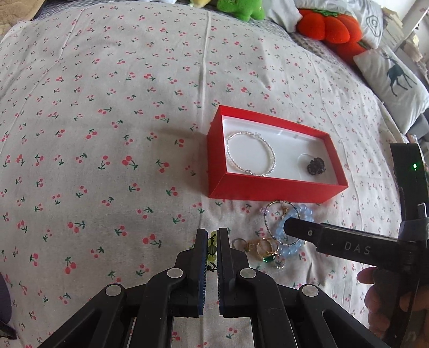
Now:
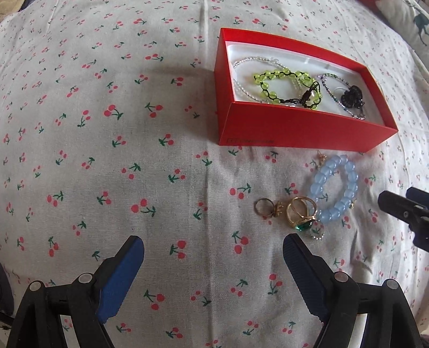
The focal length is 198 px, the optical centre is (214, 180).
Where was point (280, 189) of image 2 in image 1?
[251, 232]
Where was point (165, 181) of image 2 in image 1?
[170, 222]
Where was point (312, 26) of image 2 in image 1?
[290, 91]
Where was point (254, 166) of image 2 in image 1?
[233, 214]
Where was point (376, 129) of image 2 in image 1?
[328, 187]
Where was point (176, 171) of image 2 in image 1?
[178, 215]
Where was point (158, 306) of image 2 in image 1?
hidden
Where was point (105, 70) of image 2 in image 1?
[121, 121]
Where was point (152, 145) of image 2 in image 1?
[161, 194]
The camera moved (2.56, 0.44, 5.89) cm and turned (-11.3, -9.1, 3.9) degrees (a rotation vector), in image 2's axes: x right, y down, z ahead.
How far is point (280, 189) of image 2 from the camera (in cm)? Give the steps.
In image 1: (251, 232)
Lens distortion: small
With the camera's turn undone = (251, 232) rotated by (11.3, 9.1, -3.9) degrees = (285, 189)
Parallax in x = 285 - 280 = 5 px, too small to triangulate
Depth by eye ≈ 16.4 cm
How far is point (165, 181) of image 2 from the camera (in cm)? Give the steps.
In image 1: (170, 222)
Lens distortion: small
With the camera's turn undone = (170, 222) rotated by (11.3, 9.1, -3.9) degrees = (204, 184)
Parallax in x = 204 - 165 = 39 px
Pixels from centre = 204 - 214 = -10 px
Depth = (focal length × move right - pixels from centre × move ahead) / parallax = (198 × 2.56 - (-10) × 5.89) / 39 = (506.88 - (-58.9)) / 39 = 565.78 / 39 = 14.5 cm
